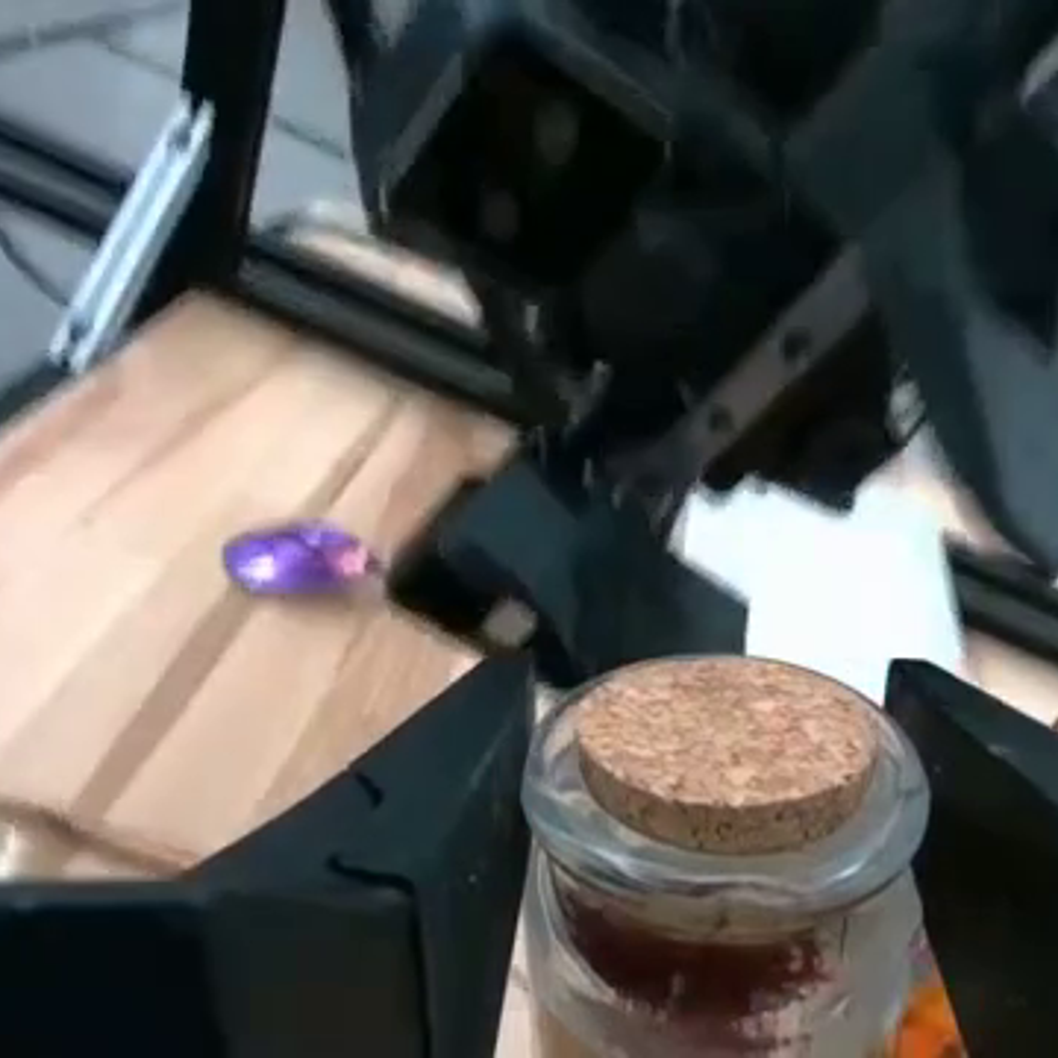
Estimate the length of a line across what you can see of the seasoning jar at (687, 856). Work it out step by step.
Physical span ~ 3.1 cm
Edge pixels: (536, 856), (909, 856)
Apparent span = 909 - 536 = 373 px
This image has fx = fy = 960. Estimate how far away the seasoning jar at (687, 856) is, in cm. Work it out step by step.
Distance = focal length * physical span / apparent span = 960 * 3.1 / 373 = 8.0 cm
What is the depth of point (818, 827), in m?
0.078
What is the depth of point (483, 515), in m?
0.178
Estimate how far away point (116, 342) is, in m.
0.511
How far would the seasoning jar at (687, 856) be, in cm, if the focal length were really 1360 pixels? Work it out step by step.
Distance = focal length * physical span / apparent span = 1360 * 3.1 / 373 = 11.3 cm
